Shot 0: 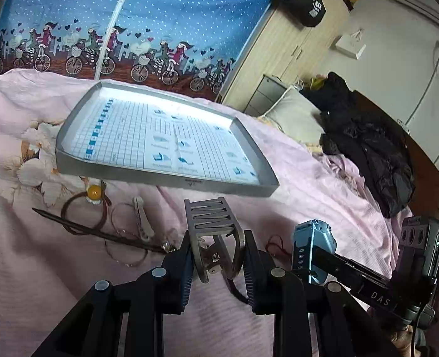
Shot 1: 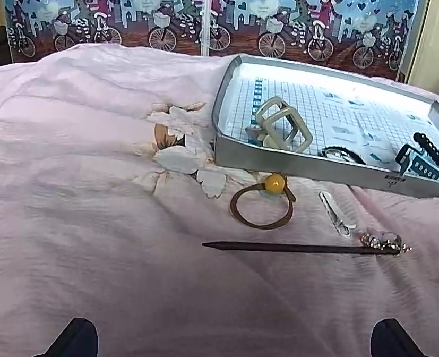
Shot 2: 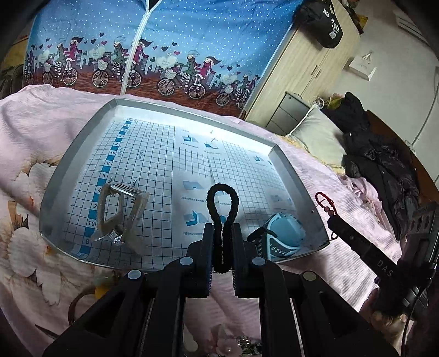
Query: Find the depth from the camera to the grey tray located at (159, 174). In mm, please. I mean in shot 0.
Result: 219
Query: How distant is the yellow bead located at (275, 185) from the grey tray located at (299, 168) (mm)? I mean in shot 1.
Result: 39
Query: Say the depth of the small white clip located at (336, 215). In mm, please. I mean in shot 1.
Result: 271
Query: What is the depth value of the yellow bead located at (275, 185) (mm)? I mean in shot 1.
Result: 283
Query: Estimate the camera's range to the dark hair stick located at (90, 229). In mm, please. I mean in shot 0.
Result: 154
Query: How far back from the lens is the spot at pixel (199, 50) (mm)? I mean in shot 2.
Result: 622
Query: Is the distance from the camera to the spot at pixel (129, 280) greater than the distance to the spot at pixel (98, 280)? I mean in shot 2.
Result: Nope.
